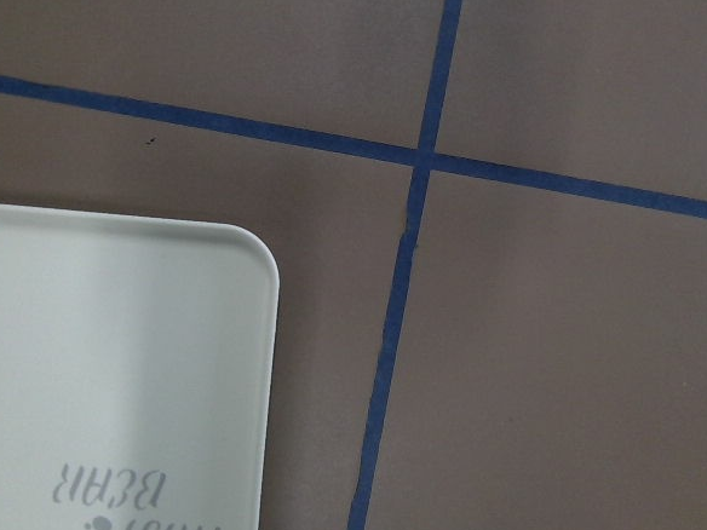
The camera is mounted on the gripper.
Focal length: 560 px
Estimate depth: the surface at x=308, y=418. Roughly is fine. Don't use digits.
Thirty-three centimetres.

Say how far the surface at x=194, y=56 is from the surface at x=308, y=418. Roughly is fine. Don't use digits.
Twenty-two centimetres.

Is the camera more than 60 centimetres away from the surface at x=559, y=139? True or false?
False.

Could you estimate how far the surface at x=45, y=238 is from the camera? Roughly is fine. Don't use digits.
Thirty-three centimetres.

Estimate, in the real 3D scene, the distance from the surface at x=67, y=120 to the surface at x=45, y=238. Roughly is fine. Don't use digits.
Seven centimetres.

